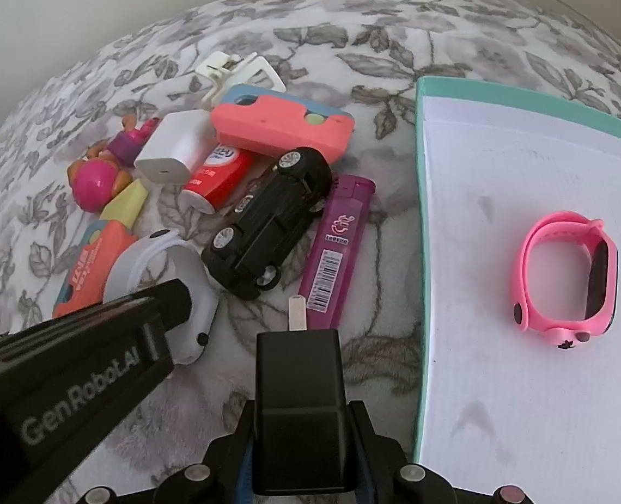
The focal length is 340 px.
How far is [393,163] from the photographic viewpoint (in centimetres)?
17.0

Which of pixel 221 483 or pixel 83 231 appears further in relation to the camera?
pixel 83 231

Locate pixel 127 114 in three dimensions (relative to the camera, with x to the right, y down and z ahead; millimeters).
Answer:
(-159, -133, 253)

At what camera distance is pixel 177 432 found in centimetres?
12.9

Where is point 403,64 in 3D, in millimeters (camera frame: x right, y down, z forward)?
(66, -139, 209)

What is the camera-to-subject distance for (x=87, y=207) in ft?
0.625

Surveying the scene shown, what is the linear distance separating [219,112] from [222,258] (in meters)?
0.080

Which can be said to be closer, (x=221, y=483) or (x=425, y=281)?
(x=221, y=483)

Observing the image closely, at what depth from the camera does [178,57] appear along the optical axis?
29.3cm

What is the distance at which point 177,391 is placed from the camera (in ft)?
0.453

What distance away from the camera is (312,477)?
0.251 ft

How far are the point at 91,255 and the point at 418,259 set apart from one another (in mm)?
173

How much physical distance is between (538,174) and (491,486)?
153 mm

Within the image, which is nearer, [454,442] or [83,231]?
[454,442]

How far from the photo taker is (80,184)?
0.182 metres

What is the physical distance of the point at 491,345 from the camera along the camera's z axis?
0.118 meters

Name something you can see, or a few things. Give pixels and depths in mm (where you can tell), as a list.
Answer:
- lighter (336, 249): 141 mm
- black charger (298, 407): 89 mm
- pink watch (562, 274): 123 mm
- tray (423, 265)

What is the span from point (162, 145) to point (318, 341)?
152mm
